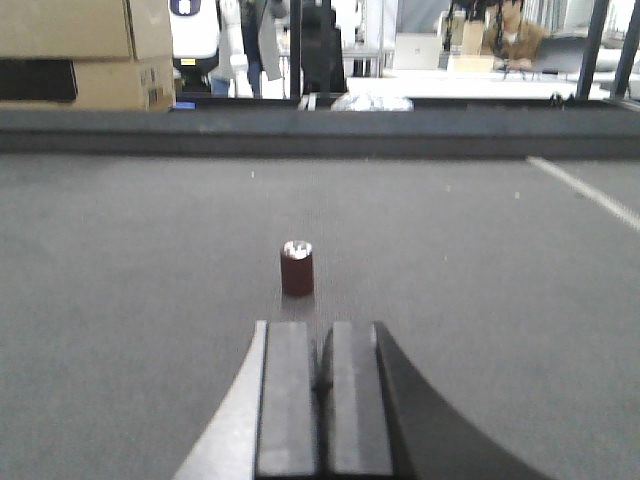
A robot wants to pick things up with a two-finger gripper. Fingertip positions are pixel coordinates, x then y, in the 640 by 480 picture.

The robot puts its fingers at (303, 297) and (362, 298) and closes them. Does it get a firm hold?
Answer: No

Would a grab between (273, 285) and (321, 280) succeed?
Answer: Yes

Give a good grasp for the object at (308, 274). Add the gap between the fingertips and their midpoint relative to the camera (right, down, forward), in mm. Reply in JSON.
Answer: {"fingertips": [[269, 280], [324, 279]], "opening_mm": 50, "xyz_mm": [-20, 49, 446]}

